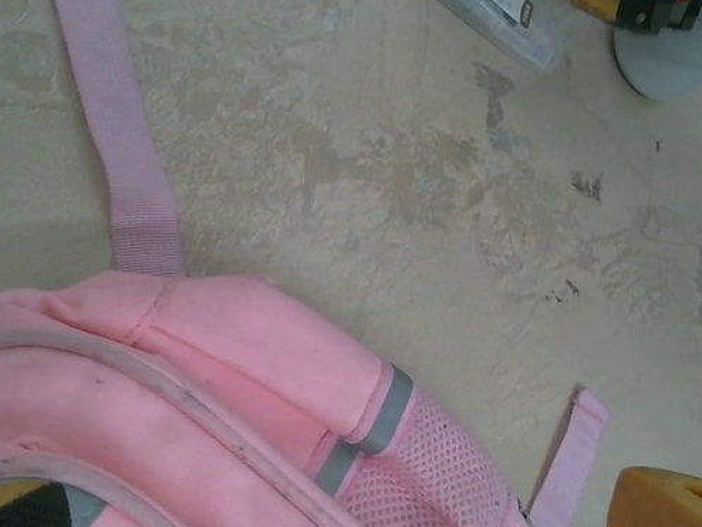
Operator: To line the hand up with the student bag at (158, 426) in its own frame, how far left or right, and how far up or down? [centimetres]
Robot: left by 4.5, down by 2.4
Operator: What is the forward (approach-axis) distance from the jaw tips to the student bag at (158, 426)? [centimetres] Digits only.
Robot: 4.7
